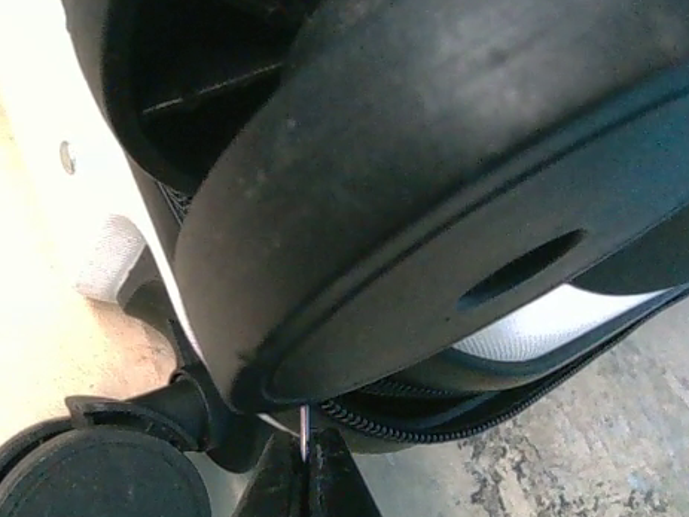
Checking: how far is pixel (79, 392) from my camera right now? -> Around 194 millimeters.
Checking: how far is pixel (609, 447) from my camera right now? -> Around 340 millimeters.
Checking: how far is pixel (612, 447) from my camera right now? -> Around 342 millimeters.
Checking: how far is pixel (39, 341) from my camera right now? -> Around 195 millimeters.
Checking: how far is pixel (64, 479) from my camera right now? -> Around 127 millimeters.
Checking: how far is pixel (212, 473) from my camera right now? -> Around 207 millimeters.
